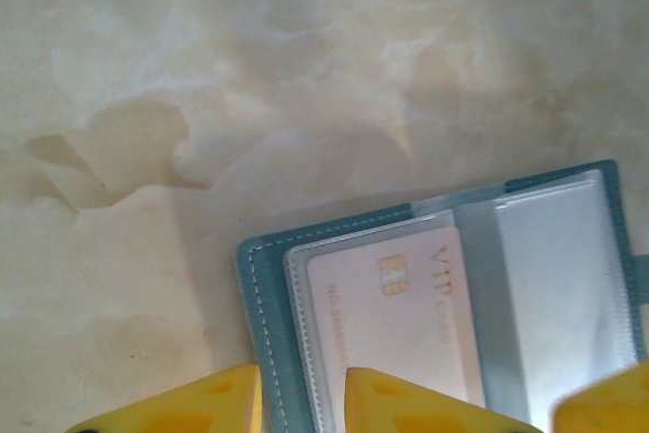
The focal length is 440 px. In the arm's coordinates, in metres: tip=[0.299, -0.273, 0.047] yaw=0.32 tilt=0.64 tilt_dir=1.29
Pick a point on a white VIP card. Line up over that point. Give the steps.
White VIP card: at (389, 298)
Going straight down, the gripper lands at: (265, 360)
Offset right in the picture ≈ 0.038 m
Offset up in the picture ≈ 0.016 m
Picture right, in the arm's axes = (cos(yaw), sin(yaw)) = (cos(0.32), sin(0.32)) = (0.949, 0.315)
Picture up, in the arm's axes = (-sin(yaw), cos(yaw)) = (-0.315, 0.949)
Move = offset right × picture right + offset up × picture up = 0.038 × (0.949, 0.315) + 0.016 × (-0.315, 0.949) = (0.031, 0.027) m
New position = tip + move = (0.299, -0.273) + (0.031, 0.027) = (0.330, -0.246) m
Distance to move = √(0.031² + 0.027²) = 0.041 m
Lined up before the move (within 0.02 m)? 0.041 ≥ 0.02, so no
